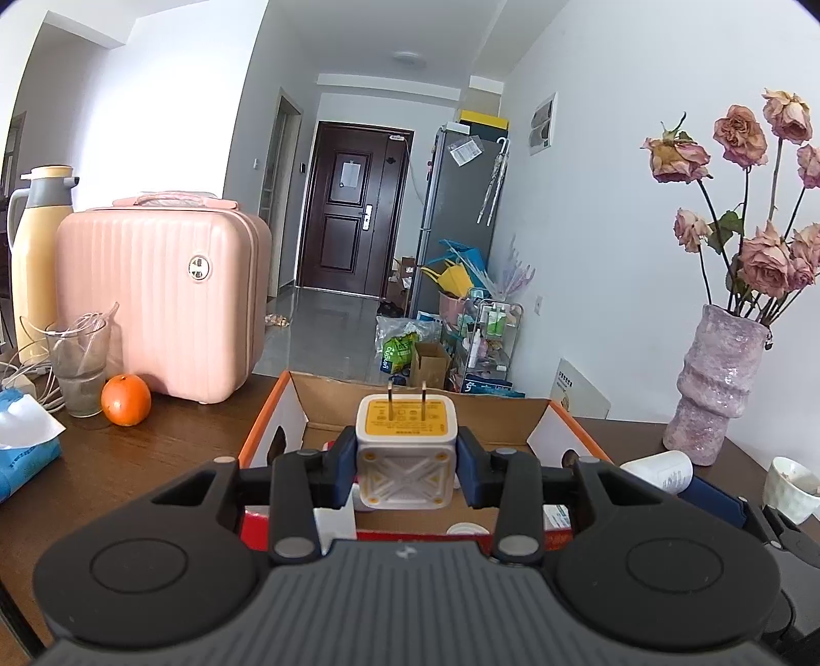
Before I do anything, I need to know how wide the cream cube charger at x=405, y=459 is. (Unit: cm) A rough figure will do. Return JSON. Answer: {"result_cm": 3}
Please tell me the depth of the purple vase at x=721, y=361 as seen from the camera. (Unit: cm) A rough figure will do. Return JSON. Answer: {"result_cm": 42}
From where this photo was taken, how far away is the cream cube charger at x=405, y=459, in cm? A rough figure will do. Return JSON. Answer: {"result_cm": 13}
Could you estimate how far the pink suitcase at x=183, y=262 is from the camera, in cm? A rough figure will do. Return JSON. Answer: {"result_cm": 36}
